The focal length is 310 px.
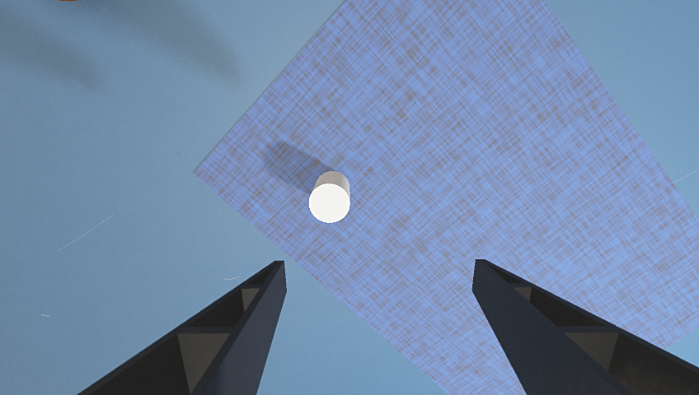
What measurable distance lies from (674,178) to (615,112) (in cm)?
8.5

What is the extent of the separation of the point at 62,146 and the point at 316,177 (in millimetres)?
210

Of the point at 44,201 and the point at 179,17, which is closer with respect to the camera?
the point at 179,17

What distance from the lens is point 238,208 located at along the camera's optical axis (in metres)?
0.265

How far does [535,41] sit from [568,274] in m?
0.207

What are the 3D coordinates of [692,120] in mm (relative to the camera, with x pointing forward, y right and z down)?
(246, 276, -62)

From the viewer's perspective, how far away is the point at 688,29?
22.7 cm

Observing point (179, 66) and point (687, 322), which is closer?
point (179, 66)

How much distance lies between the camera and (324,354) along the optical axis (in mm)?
311

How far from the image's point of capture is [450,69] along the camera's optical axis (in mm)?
233

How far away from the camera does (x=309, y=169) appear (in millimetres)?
255

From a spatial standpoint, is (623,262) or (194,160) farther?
(623,262)

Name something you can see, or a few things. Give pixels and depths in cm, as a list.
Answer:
- cylinder (330,197): 21.6 cm

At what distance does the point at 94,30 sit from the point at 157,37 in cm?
4.6

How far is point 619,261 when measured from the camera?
280 millimetres

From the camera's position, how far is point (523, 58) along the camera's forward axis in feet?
0.758

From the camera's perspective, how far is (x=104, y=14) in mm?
223

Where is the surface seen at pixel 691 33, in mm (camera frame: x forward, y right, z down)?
(228, 256, -123)
